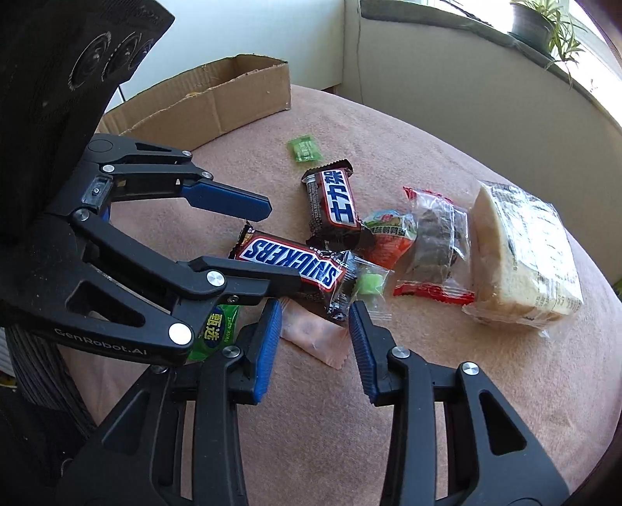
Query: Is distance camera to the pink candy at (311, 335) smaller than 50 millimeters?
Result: nope
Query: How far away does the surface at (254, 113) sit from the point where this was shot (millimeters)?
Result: ~243 millimeters
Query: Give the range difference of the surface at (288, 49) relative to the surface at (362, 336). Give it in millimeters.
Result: ~349 millimeters
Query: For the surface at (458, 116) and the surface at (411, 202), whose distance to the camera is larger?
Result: the surface at (458, 116)
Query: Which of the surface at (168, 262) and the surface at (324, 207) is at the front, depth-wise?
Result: the surface at (168, 262)
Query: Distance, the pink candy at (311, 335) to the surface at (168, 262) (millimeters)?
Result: ~82 millimeters
